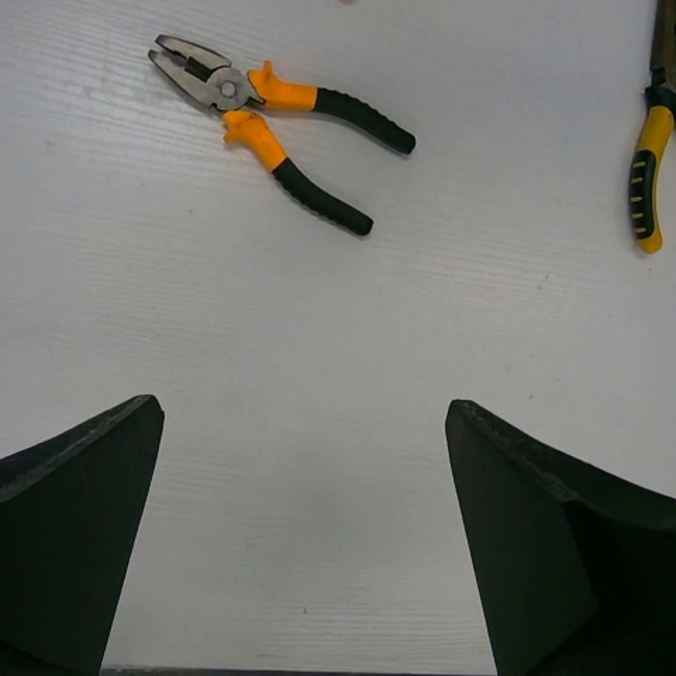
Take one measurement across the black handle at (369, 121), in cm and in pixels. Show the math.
True span ≈ 5.8 cm
Edge pixels: (317, 96), (414, 143)
Apparent span = √((414 - 317)² + (143 - 96)²) = 108 px
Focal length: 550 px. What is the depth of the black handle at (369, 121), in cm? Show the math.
Depth = focal length · true span / apparent span = 550 · 5.8 / 108 = 29.5 cm
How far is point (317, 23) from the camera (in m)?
0.29
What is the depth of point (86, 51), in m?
0.27
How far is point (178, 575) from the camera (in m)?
0.32
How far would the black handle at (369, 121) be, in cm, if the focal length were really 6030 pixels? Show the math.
Depth = focal length · true span / apparent span = 6030 · 5.8 / 108 = 323.8 cm
